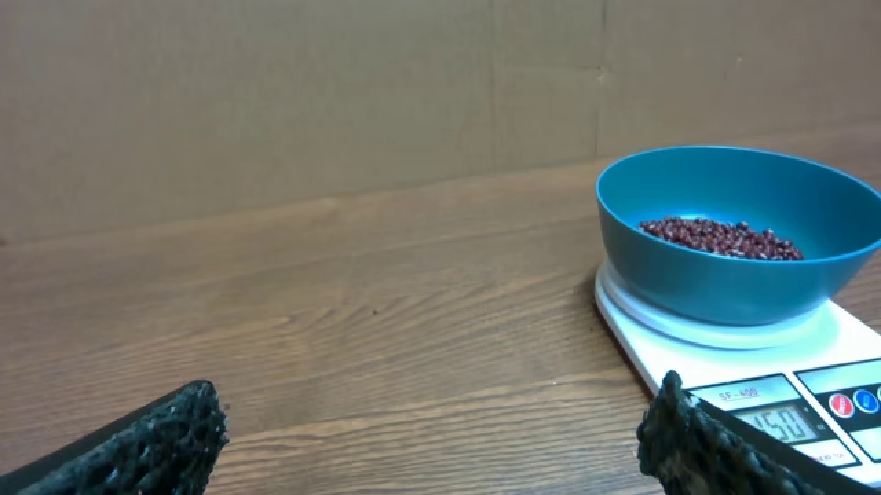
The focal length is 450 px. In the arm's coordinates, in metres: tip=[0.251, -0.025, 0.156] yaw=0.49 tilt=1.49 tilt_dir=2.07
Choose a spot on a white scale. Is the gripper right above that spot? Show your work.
White scale: pixel (788, 373)
Where the gripper would land: below the image
Offset right in the image ≈ 0.197 m
Offset up in the image ≈ 0.126 m
Image right, in the arm's axes = (cos(yaw), sin(yaw)) = (cos(0.49), sin(0.49)) = (0.882, 0.471)
Image up, in the arm's axes = (-sin(yaw), cos(yaw)) = (-0.471, 0.882)
Move = offset right · image right + offset up · image up = 0.197 · (0.882, 0.471) + 0.126 · (-0.471, 0.882) = (0.114, 0.204) m
New position = tip + move = (0.251, -0.025) + (0.114, 0.204) = (0.365, 0.179) m
Distance to move = √(0.114² + 0.204²) = 0.234 m
Lined up (within 0.02 m)? 0.234 ≥ 0.02, so no
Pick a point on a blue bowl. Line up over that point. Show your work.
Blue bowl: pixel (720, 183)
Where the gripper would land: below the image
Offset right in the image ≈ 0.220 m
Offset up in the image ≈ 0.272 m
Image right, in the arm's axes = (cos(yaw), sin(yaw)) = (cos(0.49), sin(0.49)) = (0.882, 0.471)
Image up, in the arm's axes = (-sin(yaw), cos(yaw)) = (-0.471, 0.882)
Move = offset right · image right + offset up · image up = 0.220 · (0.882, 0.471) + 0.272 · (-0.471, 0.882) = (0.066, 0.344) m
New position = tip + move = (0.251, -0.025) + (0.066, 0.344) = (0.317, 0.319) m
Distance to move = √(0.066² + 0.344²) = 0.350 m
Lined up already (within 0.02 m)? 0.350 ≥ 0.02, so no
